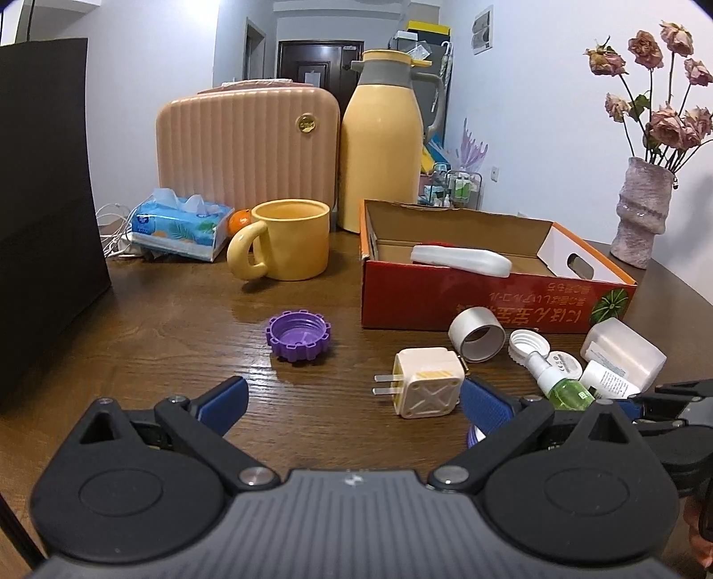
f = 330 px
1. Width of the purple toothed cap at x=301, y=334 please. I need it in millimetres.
Around 52 mm across.
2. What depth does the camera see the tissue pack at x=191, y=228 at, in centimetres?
The depth is 39.5 cm.
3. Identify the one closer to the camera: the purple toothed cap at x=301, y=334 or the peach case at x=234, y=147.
The nearer one is the purple toothed cap.
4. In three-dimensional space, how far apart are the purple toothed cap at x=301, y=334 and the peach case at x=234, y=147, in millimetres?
About 341 mm apart.
